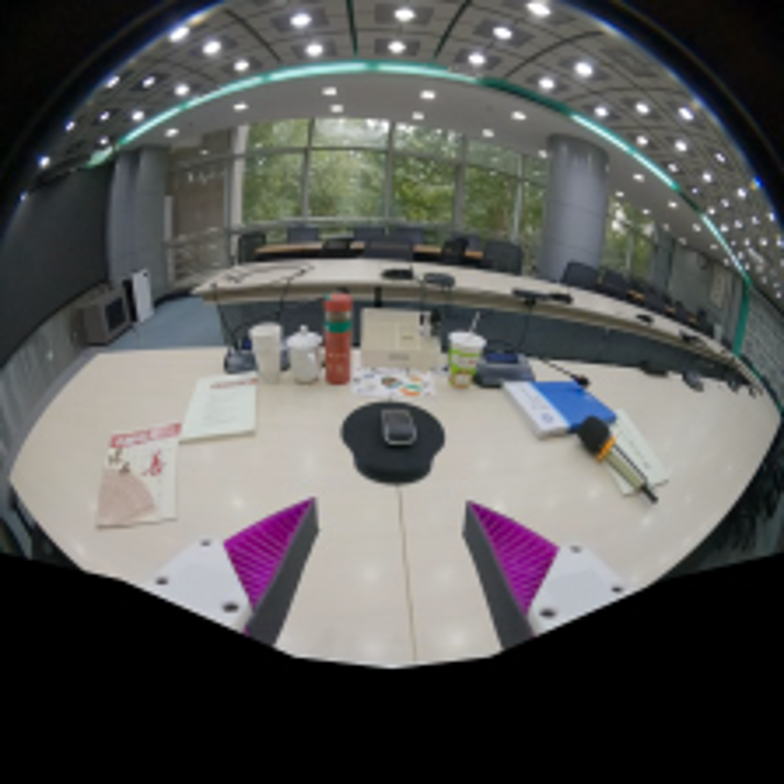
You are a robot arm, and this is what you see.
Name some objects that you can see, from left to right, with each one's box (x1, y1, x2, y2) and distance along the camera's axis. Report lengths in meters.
white paper booklet: [182, 371, 259, 441]; 0.628 m
black microphone: [214, 284, 256, 374]; 0.793 m
white tall cup: [248, 322, 280, 385]; 0.675 m
white lidded mug: [287, 326, 322, 385]; 0.702 m
red thermos bottle: [326, 294, 354, 385]; 0.664 m
white paper booklet: [354, 368, 434, 399]; 0.789 m
beige box: [360, 308, 441, 371]; 0.873 m
small silver black device: [382, 410, 416, 444]; 0.606 m
green white drink cup: [448, 332, 486, 388]; 0.715 m
black microphone: [578, 416, 658, 500]; 0.573 m
white paper booklet: [606, 410, 672, 494]; 0.644 m

